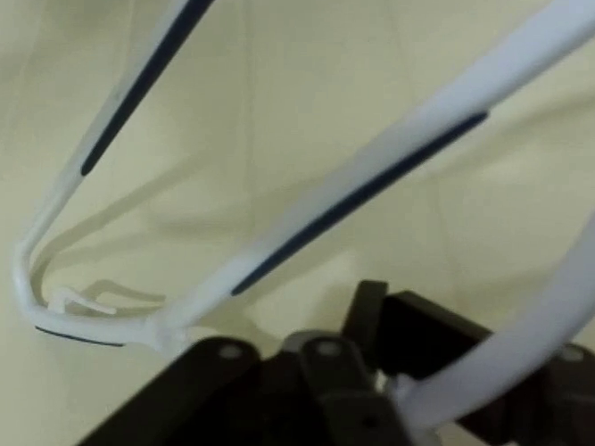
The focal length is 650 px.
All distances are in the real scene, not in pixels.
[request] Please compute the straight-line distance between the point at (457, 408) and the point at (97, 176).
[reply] 27.6 centimeters
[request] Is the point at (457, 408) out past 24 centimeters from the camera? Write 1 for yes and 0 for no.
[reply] 0
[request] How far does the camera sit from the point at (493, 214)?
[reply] 26.9 centimeters
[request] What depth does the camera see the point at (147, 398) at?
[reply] 10.8 centimeters
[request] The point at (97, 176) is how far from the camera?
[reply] 36.2 centimeters
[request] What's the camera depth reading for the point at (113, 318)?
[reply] 29.3 centimeters
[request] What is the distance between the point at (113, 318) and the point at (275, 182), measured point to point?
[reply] 9.9 centimeters
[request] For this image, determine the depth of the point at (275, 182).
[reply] 31.5 centimeters
